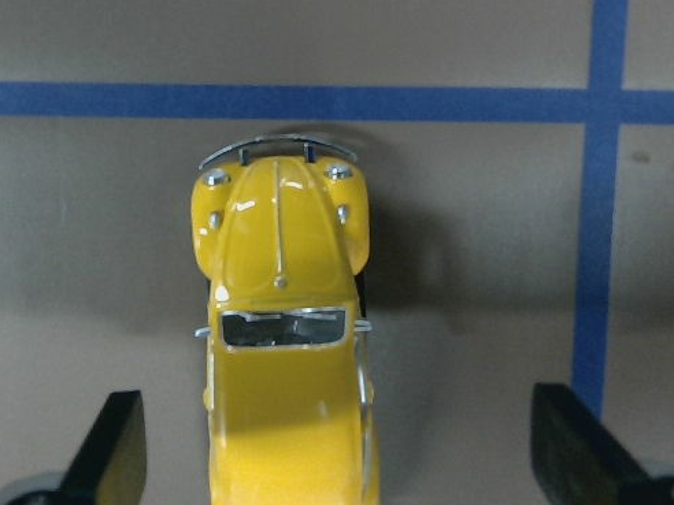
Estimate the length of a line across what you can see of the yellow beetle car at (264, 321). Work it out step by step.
Physical span ≈ 4.1 cm
Edge pixels: (206, 324), (367, 318)
Span in pixels = √((367 - 206)² + (324 - 318)²) = 161 px
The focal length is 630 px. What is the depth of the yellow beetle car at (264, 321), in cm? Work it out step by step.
Distance = focal length · physical span / span in pixels = 630 · 4.1 / 161 = 16.0 cm
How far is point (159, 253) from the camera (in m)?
0.19
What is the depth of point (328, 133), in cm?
18.8
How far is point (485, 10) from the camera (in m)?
0.18
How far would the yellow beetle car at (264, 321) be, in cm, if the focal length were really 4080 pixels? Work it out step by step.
Distance = focal length · physical span / span in pixels = 4080 · 4.1 / 161 = 103.9 cm
